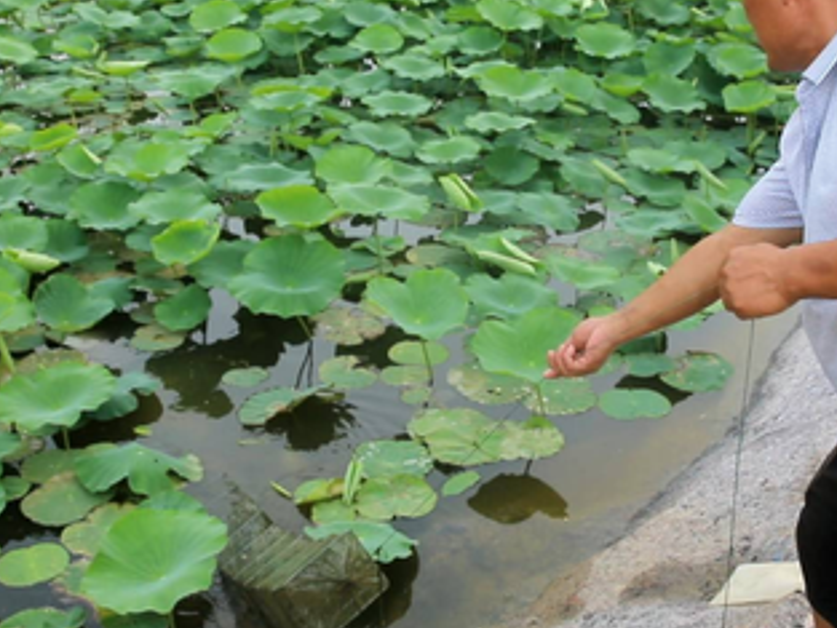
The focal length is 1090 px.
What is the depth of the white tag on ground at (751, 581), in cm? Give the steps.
Opposite edges: (715, 595), (803, 590)
Actual size ~ 16.3 cm
Apparent size = sqrt((803 - 715)**2 + (595 - 590)**2) = 88 px
Distance = focal length * actual size / apparent size = 1090 * 16.3 / 88 = 201.9 cm
